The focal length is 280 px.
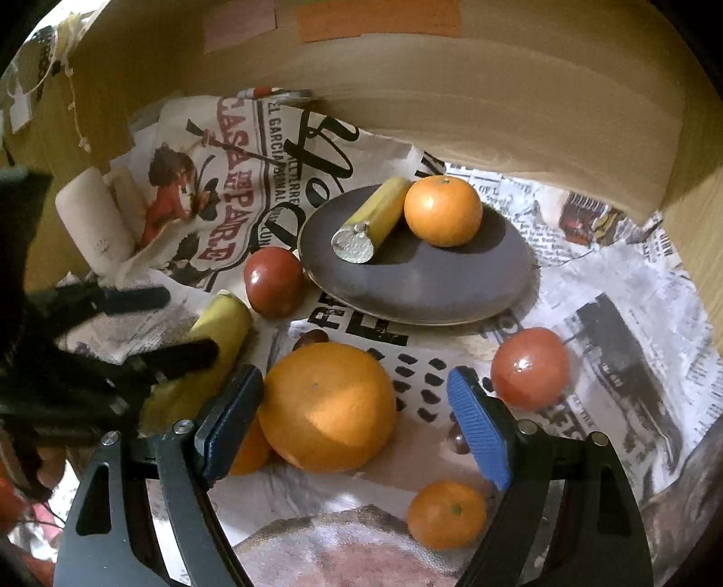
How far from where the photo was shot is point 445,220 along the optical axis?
7.78 inches

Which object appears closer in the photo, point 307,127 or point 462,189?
point 462,189

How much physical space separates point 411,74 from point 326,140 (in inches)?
5.31

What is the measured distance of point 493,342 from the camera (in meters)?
0.17

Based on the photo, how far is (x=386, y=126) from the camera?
0.31m

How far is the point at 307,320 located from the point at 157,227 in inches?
11.66

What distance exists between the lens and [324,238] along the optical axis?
235 millimetres

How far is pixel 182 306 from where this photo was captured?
0.685 ft

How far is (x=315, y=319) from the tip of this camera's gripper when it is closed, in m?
0.07

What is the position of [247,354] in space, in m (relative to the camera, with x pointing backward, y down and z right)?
(-0.176, 0.037, -0.071)

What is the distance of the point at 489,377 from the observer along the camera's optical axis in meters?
0.15

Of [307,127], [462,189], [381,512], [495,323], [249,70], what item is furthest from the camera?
[249,70]

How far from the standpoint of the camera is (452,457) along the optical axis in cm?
11.9

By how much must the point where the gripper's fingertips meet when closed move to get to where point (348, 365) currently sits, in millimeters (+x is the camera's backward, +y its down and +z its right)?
(14, -9, -4)

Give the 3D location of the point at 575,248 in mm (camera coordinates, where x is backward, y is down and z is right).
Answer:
(-234, -57, 245)

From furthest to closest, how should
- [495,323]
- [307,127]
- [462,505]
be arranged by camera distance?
[307,127] → [495,323] → [462,505]

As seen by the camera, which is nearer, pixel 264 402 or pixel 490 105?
pixel 264 402

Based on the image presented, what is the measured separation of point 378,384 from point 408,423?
0.136 feet

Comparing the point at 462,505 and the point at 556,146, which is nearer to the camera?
the point at 462,505

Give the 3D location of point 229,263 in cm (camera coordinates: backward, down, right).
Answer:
(-24.4, -3.4, -11.7)

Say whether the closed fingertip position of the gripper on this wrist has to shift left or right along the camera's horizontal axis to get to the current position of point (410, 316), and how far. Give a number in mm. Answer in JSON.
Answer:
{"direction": "right", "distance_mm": 33}

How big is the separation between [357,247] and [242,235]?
13.8 centimetres

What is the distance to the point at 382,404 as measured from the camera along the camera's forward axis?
0.11 meters

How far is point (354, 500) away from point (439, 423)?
0.06 meters

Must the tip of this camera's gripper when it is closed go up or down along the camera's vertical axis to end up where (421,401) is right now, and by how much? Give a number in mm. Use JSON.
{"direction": "down", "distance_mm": 20}

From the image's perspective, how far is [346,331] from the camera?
0.18m

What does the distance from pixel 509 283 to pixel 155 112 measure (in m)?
0.55
